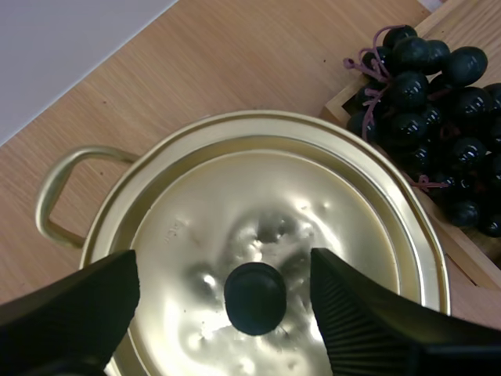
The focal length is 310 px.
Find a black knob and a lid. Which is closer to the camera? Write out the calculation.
Black knob: at (254, 286), depth ≈ 11.6 cm
Lid: at (246, 187), depth ≈ 15.2 cm
Compare the depths: 11.6 < 15.2
Closer to the camera: black knob
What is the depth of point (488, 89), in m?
0.180
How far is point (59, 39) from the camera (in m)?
0.246
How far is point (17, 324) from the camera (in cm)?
6.0
